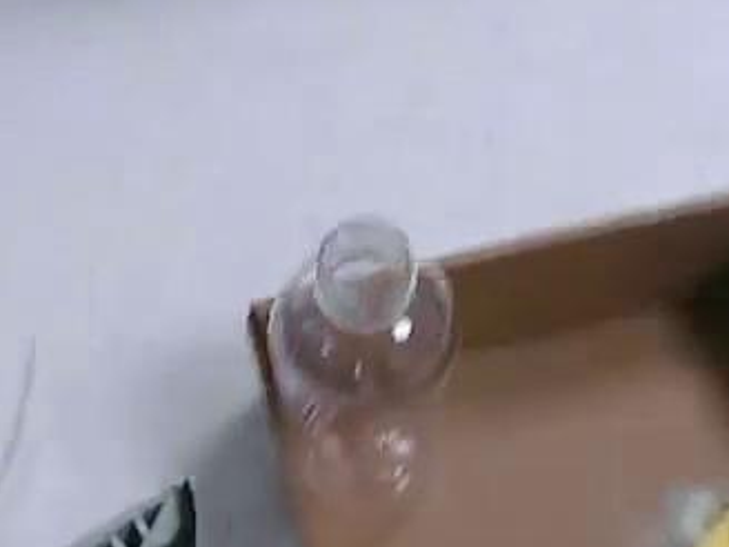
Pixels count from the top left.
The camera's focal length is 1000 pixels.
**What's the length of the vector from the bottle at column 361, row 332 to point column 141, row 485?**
~10.7 centimetres

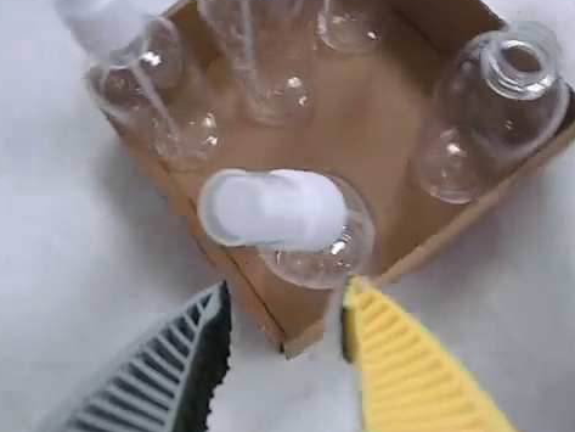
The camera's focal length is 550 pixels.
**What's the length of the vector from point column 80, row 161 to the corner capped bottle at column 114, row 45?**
~12.1 centimetres

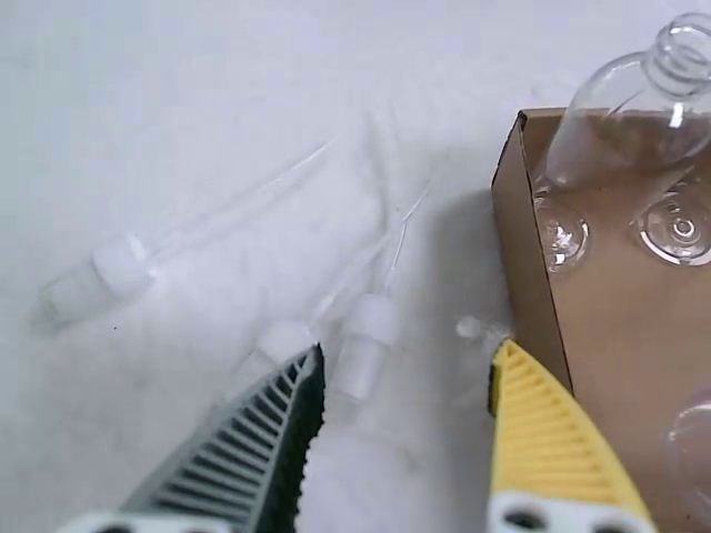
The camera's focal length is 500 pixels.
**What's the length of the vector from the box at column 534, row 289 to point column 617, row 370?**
~5.3 centimetres

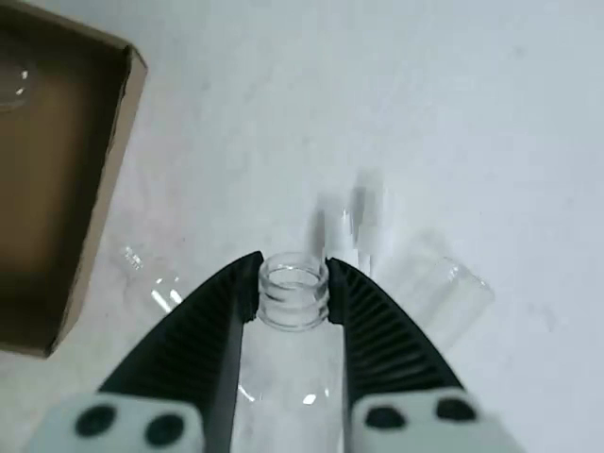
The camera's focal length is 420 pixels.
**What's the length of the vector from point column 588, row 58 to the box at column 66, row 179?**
~33.8 centimetres

